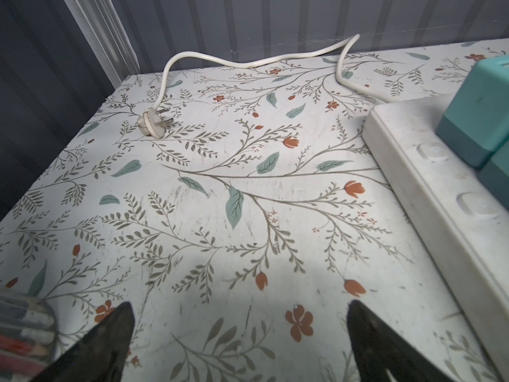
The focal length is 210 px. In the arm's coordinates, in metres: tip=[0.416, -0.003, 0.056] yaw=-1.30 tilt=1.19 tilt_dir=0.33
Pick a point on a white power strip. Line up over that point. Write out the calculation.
White power strip: at (488, 256)
Going straight down, the gripper lands at: (249, 334)
Offset right in the picture ≈ 0.124 m
Offset up in the picture ≈ 0.022 m
Picture right, in the arm's axes = (cos(yaw), sin(yaw)) = (cos(-1.30), sin(-1.30)) = (0.267, -0.964)
Picture up, in the arm's axes = (-sin(yaw), cos(yaw)) = (0.964, 0.267)
Move = offset right × picture right + offset up × picture up = 0.124 × (0.267, -0.964) + 0.022 × (0.964, 0.267) = (0.054, -0.114) m
New position = tip + move = (0.416, -0.003) + (0.054, -0.114) = (0.470, -0.117) m
Distance to move = √(0.054² + (-0.114)²) = 0.126 m
Already lined up (within 0.02 m)? 0.126 ≥ 0.02, so no
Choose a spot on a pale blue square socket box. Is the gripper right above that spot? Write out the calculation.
Pale blue square socket box: at (473, 117)
Going straight down, the gripper lands at: (249, 334)
Offset right in the picture ≈ 0.146 m
Offset up in the picture ≈ 0.090 m
Picture right, in the arm's axes = (cos(yaw), sin(yaw)) = (cos(-1.30), sin(-1.30)) = (0.267, -0.964)
Picture up, in the arm's axes = (-sin(yaw), cos(yaw)) = (0.964, 0.267)
Move = offset right × picture right + offset up × picture up = 0.146 × (0.267, -0.964) + 0.090 × (0.964, 0.267) = (0.126, -0.117) m
New position = tip + move = (0.416, -0.003) + (0.126, -0.117) = (0.542, -0.120) m
Distance to move = √(0.126² + (-0.117)²) = 0.172 m
Lined up (within 0.02 m)? 0.172 ≥ 0.02, so no
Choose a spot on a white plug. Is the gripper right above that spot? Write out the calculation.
White plug: at (151, 125)
Going straight down, the gripper lands at: (249, 334)
Offset right in the picture ≈ -0.096 m
Offset up in the picture ≈ 0.182 m
Picture right, in the arm's axes = (cos(yaw), sin(yaw)) = (cos(-1.30), sin(-1.30)) = (0.267, -0.964)
Picture up, in the arm's axes = (-sin(yaw), cos(yaw)) = (0.964, 0.267)
Move = offset right × picture right + offset up × picture up = -0.096 × (0.267, -0.964) + 0.182 × (0.964, 0.267) = (0.150, 0.141) m
New position = tip + move = (0.416, -0.003) + (0.150, 0.141) = (0.566, 0.138) m
Distance to move = √(0.150² + 0.141²) = 0.206 m
Lined up (within 0.02 m)? 0.206 ≥ 0.02, so no
